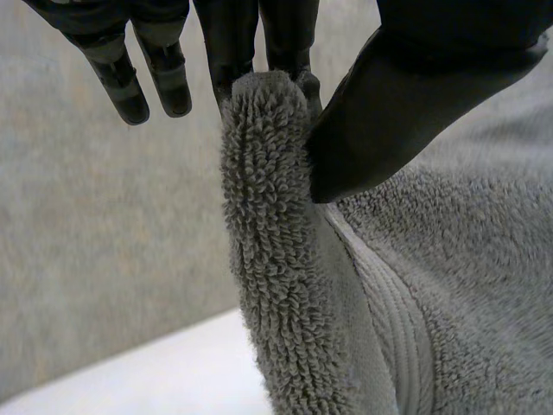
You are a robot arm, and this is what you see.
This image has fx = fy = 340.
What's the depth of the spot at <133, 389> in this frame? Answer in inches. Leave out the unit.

19.0

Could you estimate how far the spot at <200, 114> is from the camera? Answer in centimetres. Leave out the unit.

61.8

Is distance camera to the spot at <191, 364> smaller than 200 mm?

No

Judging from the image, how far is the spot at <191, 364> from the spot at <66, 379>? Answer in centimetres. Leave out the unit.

21.8

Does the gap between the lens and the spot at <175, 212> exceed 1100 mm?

No

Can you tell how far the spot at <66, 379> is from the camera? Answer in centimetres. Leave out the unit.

54.6

